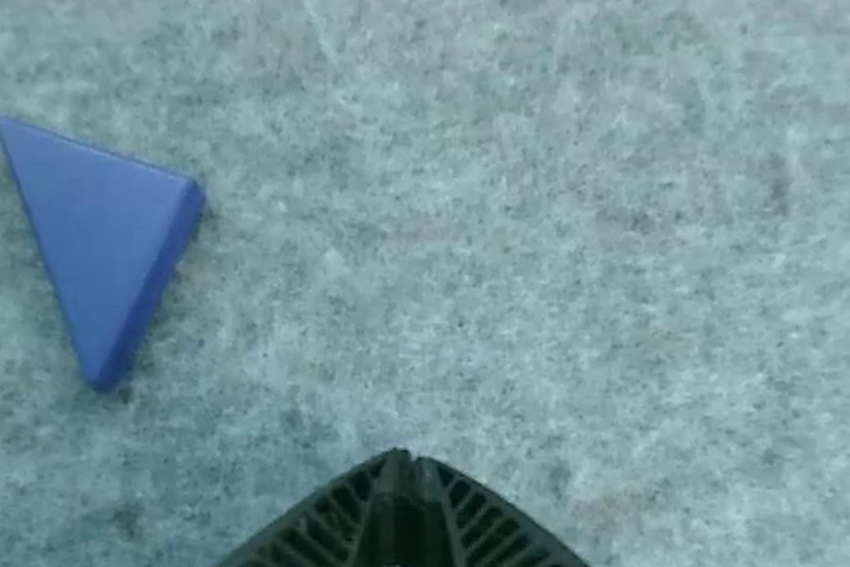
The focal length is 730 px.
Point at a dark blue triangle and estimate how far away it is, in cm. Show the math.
Pixel: (99, 237)
Edges: (42, 257), (204, 200)
Size in the image = sqrt((204 - 42)^2 + (257 - 200)^2) = 172 px
Real size ≈ 3.3 cm
Depth = focal length * real size / size in the image = 730 * 3.3 / 172 = 14.0 cm
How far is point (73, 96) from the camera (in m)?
0.166
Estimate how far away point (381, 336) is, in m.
0.150
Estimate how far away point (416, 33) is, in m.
0.167
